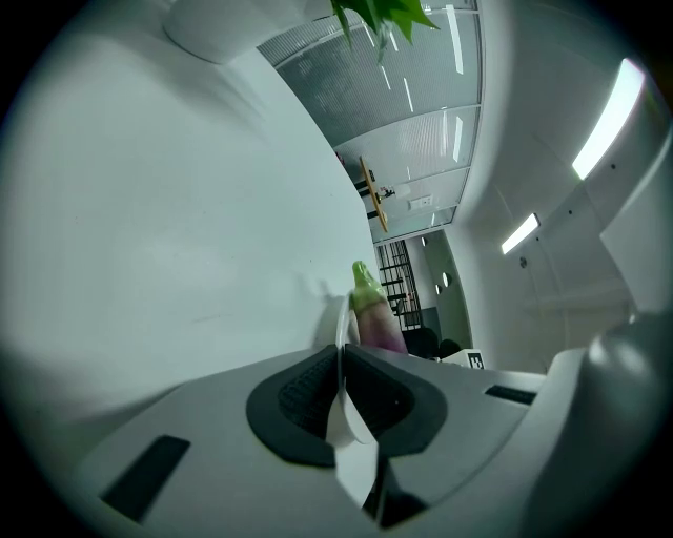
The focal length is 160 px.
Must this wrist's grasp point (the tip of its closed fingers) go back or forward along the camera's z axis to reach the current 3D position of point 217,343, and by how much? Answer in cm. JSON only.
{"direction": "back", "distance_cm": 5.8}

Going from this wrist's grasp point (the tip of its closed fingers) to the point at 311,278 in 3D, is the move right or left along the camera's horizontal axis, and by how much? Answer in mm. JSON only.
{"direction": "left", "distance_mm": 30}

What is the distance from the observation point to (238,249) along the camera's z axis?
0.236 ft

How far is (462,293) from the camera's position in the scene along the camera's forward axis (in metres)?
3.108

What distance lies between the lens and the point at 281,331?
85 mm

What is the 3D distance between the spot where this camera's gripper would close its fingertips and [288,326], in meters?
0.046

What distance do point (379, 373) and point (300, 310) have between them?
0.206 ft

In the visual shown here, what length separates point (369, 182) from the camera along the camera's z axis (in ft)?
4.676

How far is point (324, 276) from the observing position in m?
0.148

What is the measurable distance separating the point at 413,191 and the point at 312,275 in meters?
2.914

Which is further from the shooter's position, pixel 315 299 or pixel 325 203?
pixel 325 203

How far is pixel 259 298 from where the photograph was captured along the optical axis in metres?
0.077

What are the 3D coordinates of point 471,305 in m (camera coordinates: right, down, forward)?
(2.997, 0.836, 2.941)

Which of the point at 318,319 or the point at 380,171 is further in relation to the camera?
the point at 380,171

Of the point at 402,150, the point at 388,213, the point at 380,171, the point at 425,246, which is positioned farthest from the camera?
the point at 425,246

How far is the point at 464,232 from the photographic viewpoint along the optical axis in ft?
10.602

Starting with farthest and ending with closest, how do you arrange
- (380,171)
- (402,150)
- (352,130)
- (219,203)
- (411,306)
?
(411,306)
(380,171)
(402,150)
(352,130)
(219,203)

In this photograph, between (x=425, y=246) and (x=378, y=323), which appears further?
(x=425, y=246)

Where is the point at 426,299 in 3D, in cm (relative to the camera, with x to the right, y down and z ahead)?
(249.7, 90.6, 417.2)

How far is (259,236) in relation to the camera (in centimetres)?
8.7

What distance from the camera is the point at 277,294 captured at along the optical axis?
0.294 ft

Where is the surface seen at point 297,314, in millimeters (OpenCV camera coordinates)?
(-28, 31, 101)

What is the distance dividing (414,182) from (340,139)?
4.487 ft

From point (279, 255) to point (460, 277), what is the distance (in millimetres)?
4173

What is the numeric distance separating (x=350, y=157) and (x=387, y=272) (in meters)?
3.112

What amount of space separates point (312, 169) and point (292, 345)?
0.196 meters

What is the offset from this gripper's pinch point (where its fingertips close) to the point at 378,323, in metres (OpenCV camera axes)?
(0.024, -0.008, 0.015)
